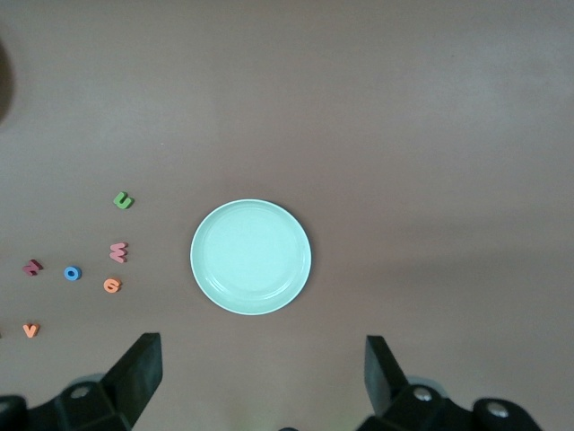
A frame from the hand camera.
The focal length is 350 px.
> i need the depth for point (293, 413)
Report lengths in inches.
25.7 inches
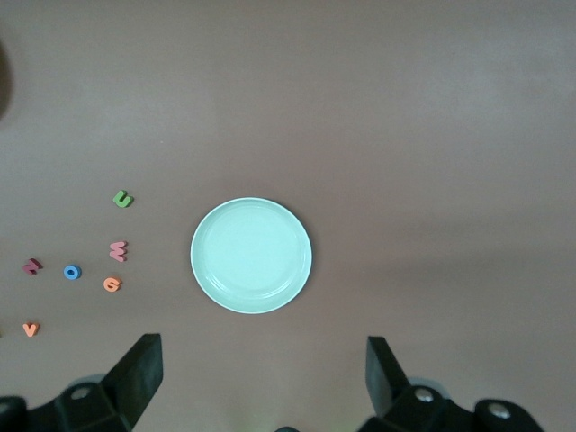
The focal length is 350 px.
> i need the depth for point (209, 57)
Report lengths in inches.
21.2 inches
